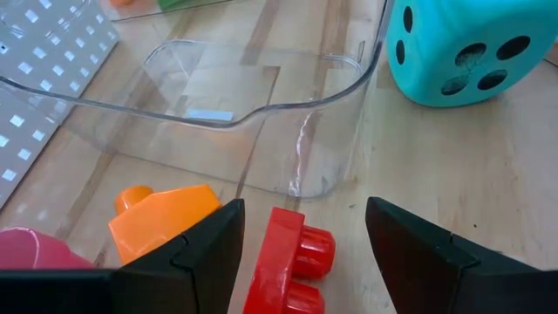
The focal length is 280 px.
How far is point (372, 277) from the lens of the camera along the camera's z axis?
0.163 m

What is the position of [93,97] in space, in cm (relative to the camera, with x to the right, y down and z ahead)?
(-19.0, -6.3, 28.3)

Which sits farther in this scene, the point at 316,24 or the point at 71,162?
the point at 316,24

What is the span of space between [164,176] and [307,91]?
13.8cm

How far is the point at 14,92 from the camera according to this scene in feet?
0.744

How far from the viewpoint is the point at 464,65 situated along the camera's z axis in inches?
7.16

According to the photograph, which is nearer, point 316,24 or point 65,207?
point 65,207

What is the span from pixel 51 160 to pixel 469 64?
337 millimetres

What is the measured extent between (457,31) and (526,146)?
0.097 meters

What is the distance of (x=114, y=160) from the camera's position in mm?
237

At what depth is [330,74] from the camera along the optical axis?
0.253 m

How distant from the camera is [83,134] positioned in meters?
0.257

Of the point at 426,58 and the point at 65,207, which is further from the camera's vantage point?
the point at 65,207

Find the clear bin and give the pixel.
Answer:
(261,104)

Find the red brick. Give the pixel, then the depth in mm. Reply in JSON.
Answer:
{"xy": [292, 261], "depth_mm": 144}

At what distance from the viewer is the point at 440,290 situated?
0.064m

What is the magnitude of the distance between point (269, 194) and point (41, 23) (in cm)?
25.1

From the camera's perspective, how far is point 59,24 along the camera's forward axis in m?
0.259

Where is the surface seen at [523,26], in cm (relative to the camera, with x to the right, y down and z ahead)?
(14.0, -7.7, 16.2)

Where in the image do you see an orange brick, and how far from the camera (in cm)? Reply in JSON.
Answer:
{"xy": [166, 214], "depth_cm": 17.0}
